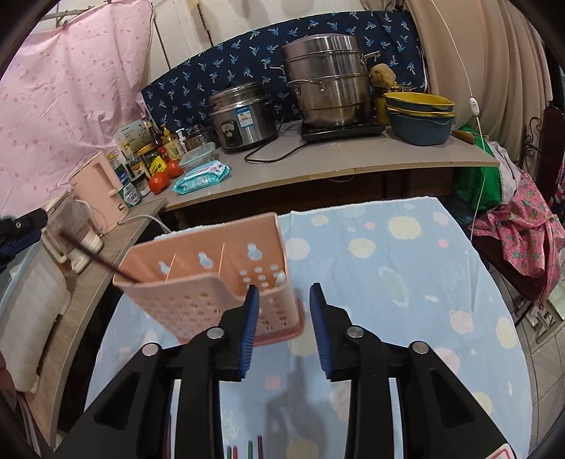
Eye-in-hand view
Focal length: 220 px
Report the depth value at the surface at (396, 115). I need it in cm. about 51 cm
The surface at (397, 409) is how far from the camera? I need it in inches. about 6 in
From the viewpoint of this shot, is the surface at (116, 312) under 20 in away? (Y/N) Y
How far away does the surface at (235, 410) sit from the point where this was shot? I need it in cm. about 19 cm
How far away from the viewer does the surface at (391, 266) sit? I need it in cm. about 29 cm
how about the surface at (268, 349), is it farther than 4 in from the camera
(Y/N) Y
